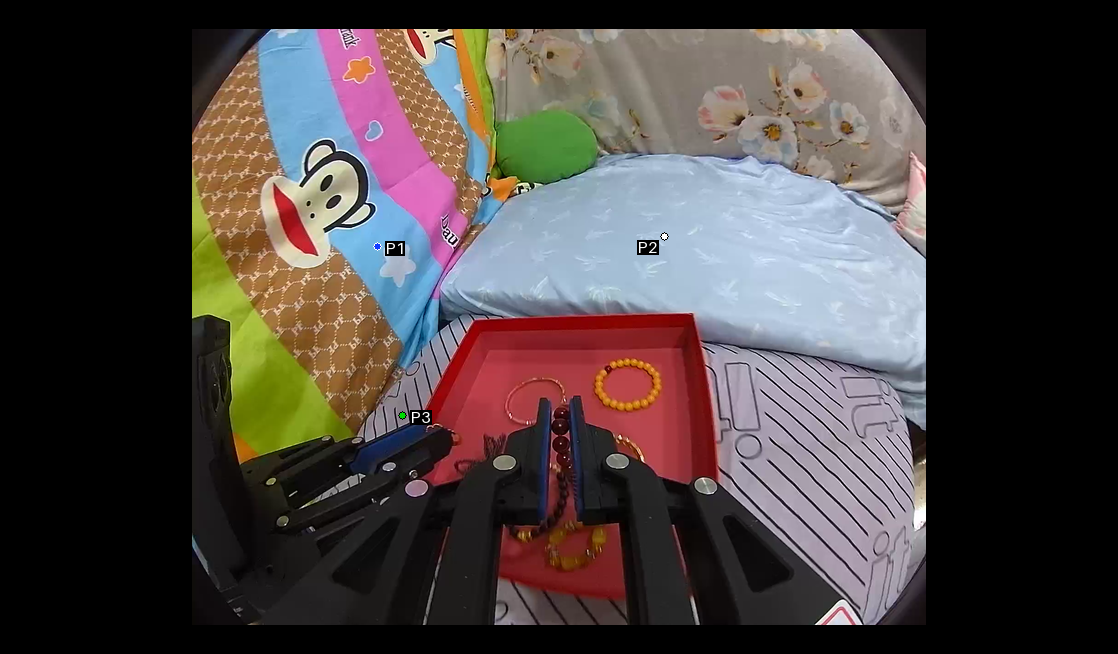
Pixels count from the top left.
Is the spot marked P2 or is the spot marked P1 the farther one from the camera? The spot marked P2.
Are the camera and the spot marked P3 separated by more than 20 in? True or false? False.
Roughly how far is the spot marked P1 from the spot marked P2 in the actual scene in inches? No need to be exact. 17 in.
